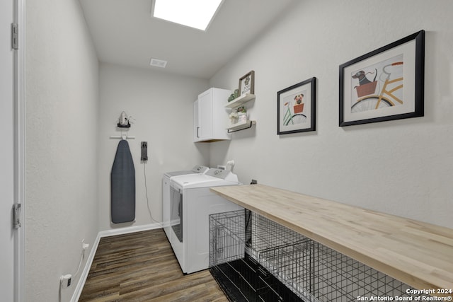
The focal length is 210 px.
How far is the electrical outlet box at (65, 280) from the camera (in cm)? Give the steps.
Opposite edges: (66, 274), (66, 287)
True size: about 8.6 cm
Size in pixels = 287 - 274 = 13 px
Depth = focal length * true size / size in pixels = 210 * 8.6 / 13 = 138.9 cm
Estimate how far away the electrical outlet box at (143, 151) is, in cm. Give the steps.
Opposite edges: (144, 141), (144, 161)
True size: about 31.9 cm
Size in pixels = 161 - 141 = 20 px
Depth = focal length * true size / size in pixels = 210 * 31.9 / 20 = 334.9 cm
